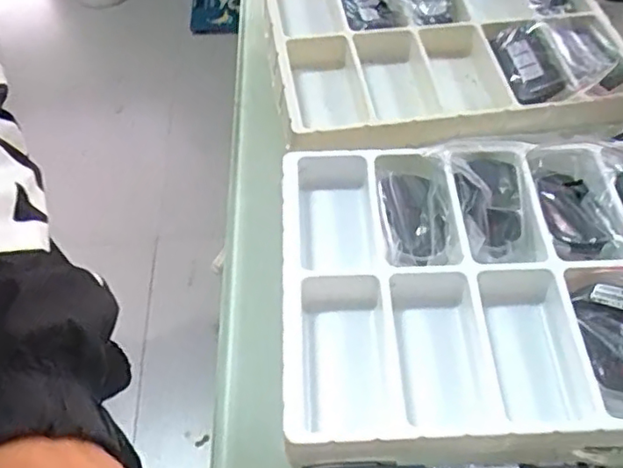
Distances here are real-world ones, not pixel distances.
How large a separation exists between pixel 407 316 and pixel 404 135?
0.378ft

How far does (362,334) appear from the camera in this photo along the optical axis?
0.355 m

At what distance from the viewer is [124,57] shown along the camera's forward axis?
1.979m

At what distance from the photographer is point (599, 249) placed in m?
0.346

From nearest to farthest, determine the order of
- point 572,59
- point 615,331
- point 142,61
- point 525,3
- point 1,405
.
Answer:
point 1,405 < point 615,331 < point 572,59 < point 525,3 < point 142,61

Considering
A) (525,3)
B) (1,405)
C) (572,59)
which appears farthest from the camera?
(525,3)

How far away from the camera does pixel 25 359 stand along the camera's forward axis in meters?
0.214

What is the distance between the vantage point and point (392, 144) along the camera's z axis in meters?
0.391

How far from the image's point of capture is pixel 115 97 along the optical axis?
6.494ft

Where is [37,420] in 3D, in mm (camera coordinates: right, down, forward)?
(-86, 59, 203)

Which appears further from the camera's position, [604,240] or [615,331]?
[604,240]

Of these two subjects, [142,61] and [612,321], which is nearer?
[612,321]

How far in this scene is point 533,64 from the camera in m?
0.423

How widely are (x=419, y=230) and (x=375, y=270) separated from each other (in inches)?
1.56

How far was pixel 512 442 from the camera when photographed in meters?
0.284

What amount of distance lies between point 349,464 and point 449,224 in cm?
14.1

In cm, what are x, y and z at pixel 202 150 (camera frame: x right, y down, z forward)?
(-33.1, -25.3, 192.8)

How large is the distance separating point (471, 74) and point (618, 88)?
0.308 feet

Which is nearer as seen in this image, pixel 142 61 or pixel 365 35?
pixel 365 35

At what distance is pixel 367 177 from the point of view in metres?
0.386

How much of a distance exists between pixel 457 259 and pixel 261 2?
0.854 feet

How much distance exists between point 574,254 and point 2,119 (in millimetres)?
294

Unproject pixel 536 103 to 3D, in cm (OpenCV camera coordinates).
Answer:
(14.6, -8.5, 40.6)
